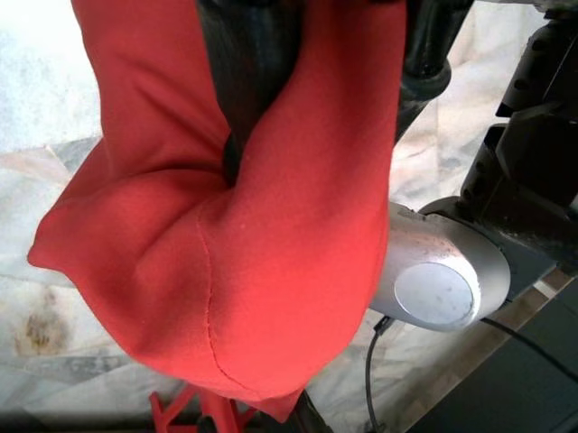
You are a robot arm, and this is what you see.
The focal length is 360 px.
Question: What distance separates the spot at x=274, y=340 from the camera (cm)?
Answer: It's about 6.9 cm away.

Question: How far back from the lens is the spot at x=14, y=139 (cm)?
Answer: Around 68.0 cm.

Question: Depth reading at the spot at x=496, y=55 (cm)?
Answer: That's 102.9 cm.

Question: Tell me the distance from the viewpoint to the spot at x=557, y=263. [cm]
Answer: 24.8 cm.

